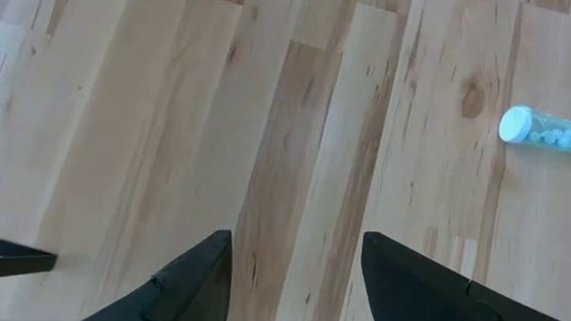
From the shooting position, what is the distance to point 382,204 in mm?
284

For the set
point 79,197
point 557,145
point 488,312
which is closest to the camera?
point 488,312

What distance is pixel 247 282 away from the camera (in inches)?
10.30

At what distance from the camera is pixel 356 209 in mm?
282

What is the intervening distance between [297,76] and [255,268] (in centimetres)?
14.9

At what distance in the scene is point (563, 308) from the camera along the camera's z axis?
0.277 meters

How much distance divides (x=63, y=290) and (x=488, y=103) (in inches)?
13.61

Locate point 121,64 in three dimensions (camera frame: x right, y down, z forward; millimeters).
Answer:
(-126, -74, 292)

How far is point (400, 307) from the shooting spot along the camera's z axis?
83 millimetres

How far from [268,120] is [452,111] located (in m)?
0.144

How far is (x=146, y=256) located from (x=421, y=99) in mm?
238

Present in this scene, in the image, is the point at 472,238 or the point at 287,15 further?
the point at 287,15

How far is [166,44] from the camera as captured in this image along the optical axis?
30.0 centimetres

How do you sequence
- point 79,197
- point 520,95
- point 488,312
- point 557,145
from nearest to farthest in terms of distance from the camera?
1. point 488,312
2. point 79,197
3. point 557,145
4. point 520,95

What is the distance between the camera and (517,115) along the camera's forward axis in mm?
292

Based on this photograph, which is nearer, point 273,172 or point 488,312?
point 488,312

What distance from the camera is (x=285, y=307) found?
0.852ft

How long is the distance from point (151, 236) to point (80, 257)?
0.164ft

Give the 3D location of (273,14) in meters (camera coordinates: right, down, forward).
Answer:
(-0.010, -0.117, 0.314)

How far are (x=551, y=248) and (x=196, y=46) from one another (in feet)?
1.015

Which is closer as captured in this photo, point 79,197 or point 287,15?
point 79,197

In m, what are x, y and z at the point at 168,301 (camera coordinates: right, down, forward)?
(-0.020, 0.024, 0.063)

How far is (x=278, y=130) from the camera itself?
291 millimetres
